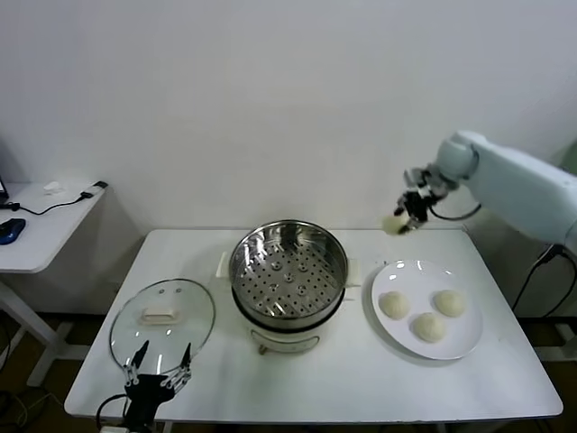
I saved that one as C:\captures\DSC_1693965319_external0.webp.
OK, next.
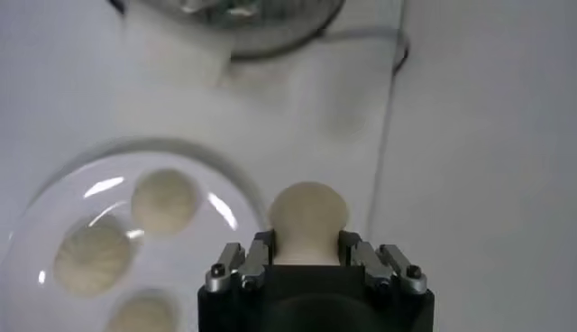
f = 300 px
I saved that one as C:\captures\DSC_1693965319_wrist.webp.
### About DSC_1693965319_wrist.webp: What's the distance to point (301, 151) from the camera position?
About 0.52 meters.

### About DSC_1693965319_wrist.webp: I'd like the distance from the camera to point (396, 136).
About 0.57 meters.

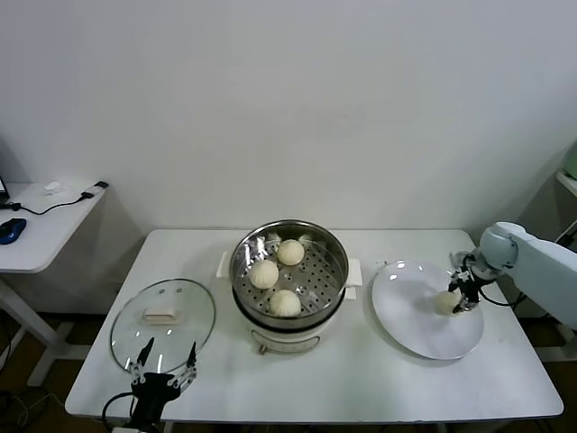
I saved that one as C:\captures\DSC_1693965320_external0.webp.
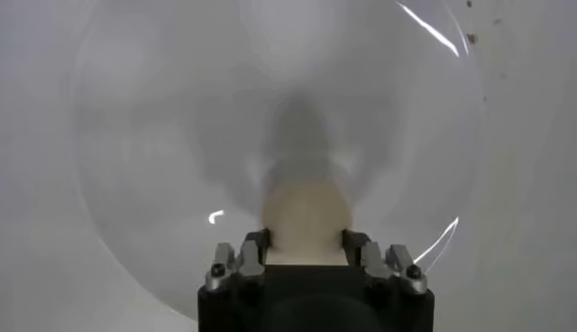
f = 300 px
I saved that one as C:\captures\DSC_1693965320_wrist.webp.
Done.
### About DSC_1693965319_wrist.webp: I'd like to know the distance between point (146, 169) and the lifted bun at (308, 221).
About 0.31 meters.

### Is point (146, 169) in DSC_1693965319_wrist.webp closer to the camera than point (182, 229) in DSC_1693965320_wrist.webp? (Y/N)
N.

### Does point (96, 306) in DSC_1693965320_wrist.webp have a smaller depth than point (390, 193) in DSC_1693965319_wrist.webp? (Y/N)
Y.

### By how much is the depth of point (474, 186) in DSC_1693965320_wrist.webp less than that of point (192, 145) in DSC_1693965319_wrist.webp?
0.20 meters.

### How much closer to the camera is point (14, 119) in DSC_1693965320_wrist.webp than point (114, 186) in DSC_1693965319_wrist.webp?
0.20 meters.

